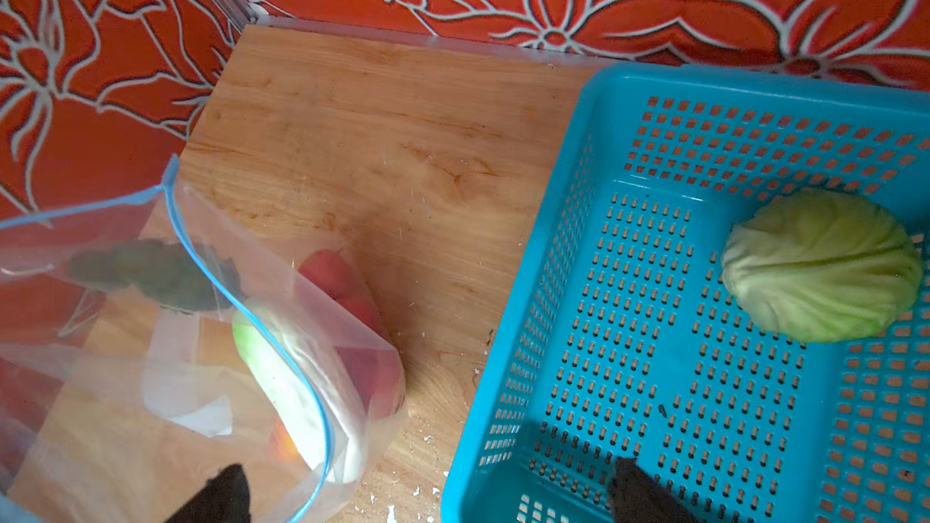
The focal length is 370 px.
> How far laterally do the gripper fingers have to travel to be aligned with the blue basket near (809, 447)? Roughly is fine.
I'd say 0.28 m right.
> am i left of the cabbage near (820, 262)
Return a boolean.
true
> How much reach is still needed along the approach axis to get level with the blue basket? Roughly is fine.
0.13 m ahead.
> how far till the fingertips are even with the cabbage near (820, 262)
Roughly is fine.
The cabbage near (820, 262): 0.15 m.
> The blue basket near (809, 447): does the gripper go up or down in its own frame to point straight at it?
It's down.
